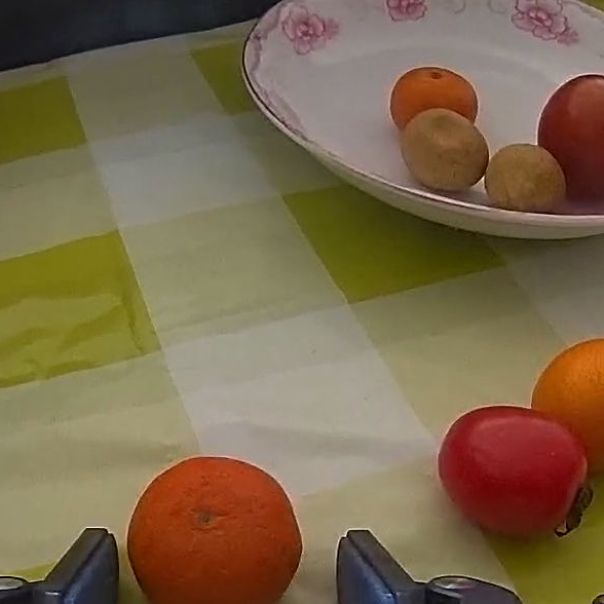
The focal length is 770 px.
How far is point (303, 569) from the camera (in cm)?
16.6
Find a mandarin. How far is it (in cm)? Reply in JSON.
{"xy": [425, 88], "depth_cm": 24.8}
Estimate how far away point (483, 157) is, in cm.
23.1
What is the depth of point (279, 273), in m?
0.231
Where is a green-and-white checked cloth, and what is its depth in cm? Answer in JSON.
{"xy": [106, 278], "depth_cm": 23.0}
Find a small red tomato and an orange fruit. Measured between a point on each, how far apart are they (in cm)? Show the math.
Small red tomato: at (511, 464), depth ≈ 15.8 cm
Orange fruit: at (214, 542), depth ≈ 13.6 cm
Offset across the image ≈ 6.5 cm
Depth offset = 15.8 − 13.6 = 2.2 cm
Straight-line distance = √(offset across the image² + depth offset²) = √(6.5² + 2.2²) = 6.9 cm
